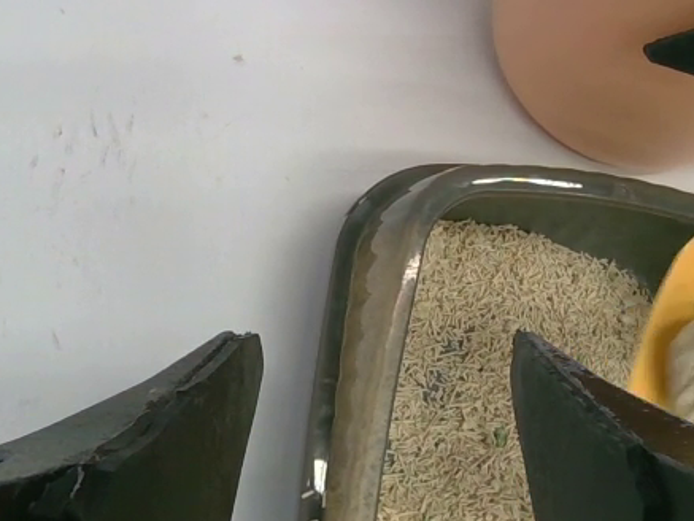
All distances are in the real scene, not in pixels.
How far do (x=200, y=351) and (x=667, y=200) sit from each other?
10.10 inches

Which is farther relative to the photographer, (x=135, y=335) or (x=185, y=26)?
(x=185, y=26)

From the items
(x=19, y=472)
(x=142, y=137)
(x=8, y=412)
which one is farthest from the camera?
(x=142, y=137)

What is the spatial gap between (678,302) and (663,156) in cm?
23.9

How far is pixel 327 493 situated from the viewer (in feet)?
0.878

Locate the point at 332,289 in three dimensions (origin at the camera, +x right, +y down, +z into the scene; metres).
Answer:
(-0.007, 0.014, 0.302)

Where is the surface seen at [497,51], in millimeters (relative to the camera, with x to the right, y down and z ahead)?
(104, -144, 426)

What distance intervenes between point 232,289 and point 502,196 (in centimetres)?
16.3

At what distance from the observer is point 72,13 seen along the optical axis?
15.44 inches

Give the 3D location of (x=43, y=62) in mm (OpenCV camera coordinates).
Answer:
(-180, -118, 380)

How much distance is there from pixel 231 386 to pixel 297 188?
26.5 cm

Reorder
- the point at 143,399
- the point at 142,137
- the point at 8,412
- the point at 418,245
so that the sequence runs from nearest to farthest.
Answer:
the point at 143,399
the point at 418,245
the point at 8,412
the point at 142,137

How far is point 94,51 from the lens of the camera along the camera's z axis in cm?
38.7

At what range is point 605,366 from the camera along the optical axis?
37.3 cm

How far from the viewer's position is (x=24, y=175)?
359 millimetres

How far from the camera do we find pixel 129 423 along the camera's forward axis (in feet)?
0.296

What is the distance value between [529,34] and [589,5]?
0.221ft

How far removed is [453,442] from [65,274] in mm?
234

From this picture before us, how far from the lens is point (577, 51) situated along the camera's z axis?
34.1cm

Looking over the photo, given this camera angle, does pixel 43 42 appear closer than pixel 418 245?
No

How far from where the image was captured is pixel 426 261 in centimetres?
35.4

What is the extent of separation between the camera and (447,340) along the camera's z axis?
36.3cm

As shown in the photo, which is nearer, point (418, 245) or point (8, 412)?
point (418, 245)
